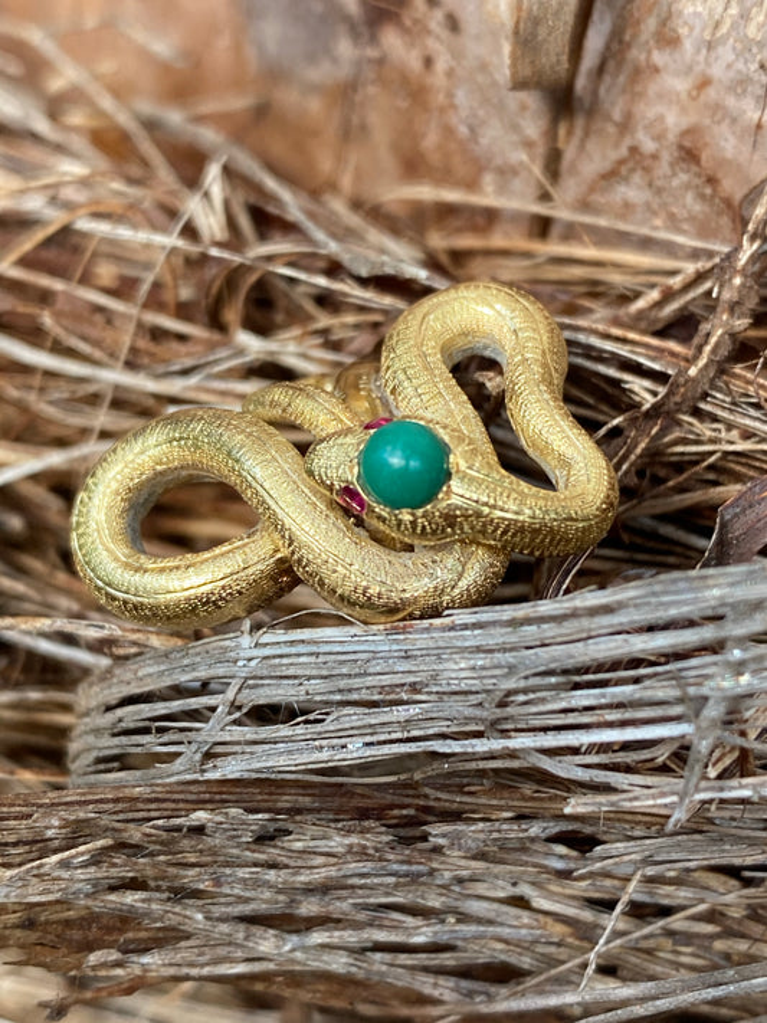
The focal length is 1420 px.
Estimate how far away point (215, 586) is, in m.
0.11
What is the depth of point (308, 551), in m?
0.10
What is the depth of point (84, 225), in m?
0.14
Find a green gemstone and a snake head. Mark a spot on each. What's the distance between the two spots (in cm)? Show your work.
Green gemstone: pixel (403, 465), depth ≈ 10.0 cm
Snake head: pixel (389, 475), depth ≈ 10.0 cm
Offset in the image plane ≈ 0.1 cm
Depth offset = 10.0 − 10.0 = 0.0 cm
Distance = √(offset in the image plane² + depth offset²) = √(0.1² + 0.0²) = 0.1 cm
